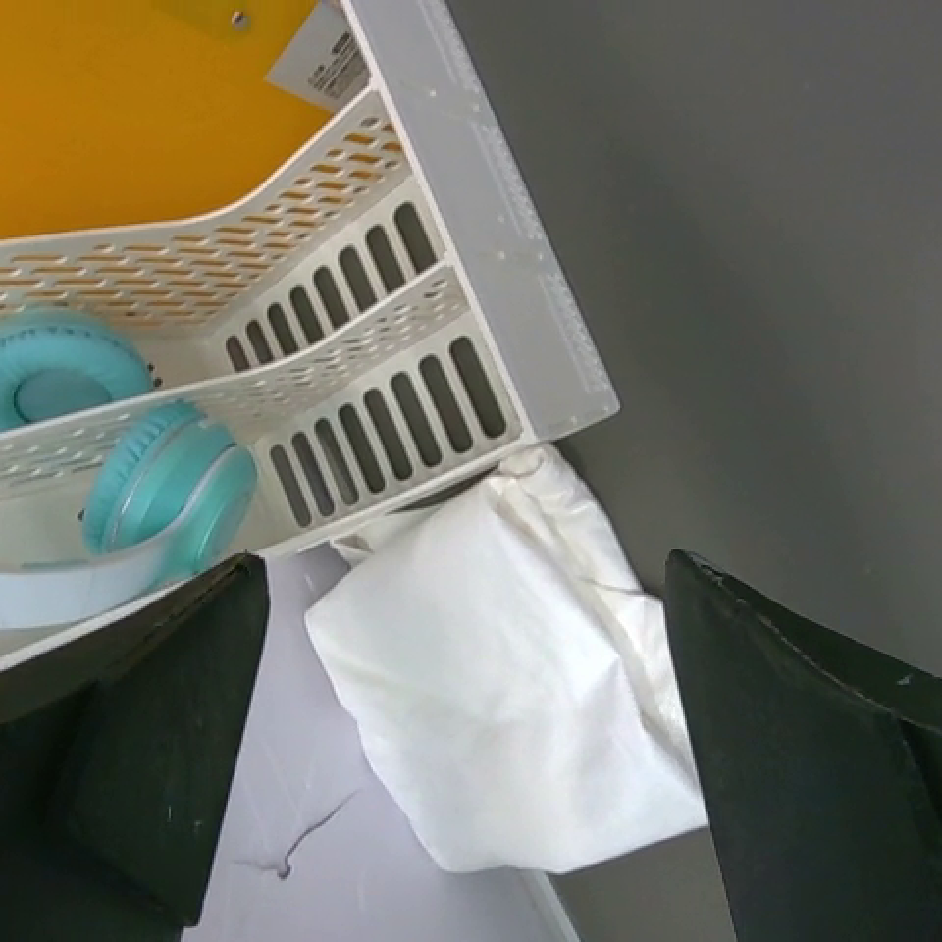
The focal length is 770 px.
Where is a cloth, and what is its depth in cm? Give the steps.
Pixel: (493, 648)
Edges: (431, 514), (603, 858)
Apparent size = √((603 - 431)² + (858 - 514)²) = 385 px
Actual size ≈ 20.4 cm
Distance from the camera = focal length · actual size / apparent size = 770 · 20.4 / 385 = 40.8 cm
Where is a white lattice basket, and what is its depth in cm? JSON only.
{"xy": [375, 318], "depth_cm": 35.2}
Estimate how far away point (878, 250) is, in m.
0.303
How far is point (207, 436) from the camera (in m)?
0.348
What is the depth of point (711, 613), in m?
0.120
